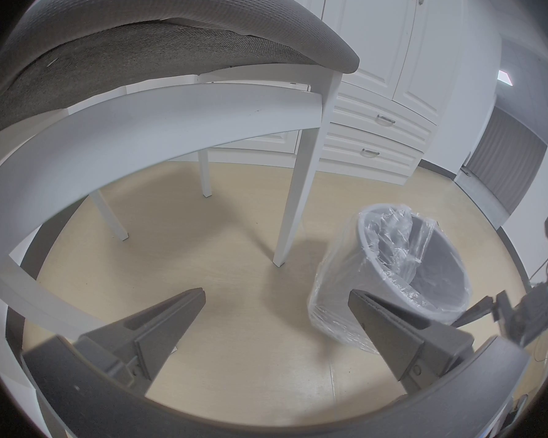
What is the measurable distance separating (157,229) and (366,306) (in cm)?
56.0

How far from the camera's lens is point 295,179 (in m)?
0.234

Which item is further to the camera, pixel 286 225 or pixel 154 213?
pixel 154 213

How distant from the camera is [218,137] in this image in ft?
0.299

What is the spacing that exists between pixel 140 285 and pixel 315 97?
0.519 meters

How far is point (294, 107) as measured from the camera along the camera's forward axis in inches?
4.85

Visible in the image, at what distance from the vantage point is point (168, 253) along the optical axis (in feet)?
1.290

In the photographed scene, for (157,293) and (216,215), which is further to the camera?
(216,215)

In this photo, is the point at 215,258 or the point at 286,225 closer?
the point at 286,225

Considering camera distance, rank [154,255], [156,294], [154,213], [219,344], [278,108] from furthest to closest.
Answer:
[154,213] → [154,255] → [156,294] → [219,344] → [278,108]

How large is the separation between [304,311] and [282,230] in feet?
0.670

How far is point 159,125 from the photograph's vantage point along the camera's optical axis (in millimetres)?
61

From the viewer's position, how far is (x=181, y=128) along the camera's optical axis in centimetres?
7.1

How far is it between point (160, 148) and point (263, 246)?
0.405 m

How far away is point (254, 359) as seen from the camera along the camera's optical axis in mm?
261

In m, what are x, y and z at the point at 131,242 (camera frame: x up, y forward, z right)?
(-0.075, 0.391, -0.441)

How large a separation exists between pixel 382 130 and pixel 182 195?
941 mm

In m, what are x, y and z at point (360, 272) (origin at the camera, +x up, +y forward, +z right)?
(-0.070, 0.185, 0.112)

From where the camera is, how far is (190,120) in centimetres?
7.2

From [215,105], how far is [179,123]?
2.4 centimetres

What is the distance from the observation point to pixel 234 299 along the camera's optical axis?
1.126 feet

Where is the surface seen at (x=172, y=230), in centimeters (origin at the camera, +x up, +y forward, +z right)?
(-3.6, 44.9, -31.8)

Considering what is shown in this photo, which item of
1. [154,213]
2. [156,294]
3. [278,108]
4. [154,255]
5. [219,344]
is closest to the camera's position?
[278,108]
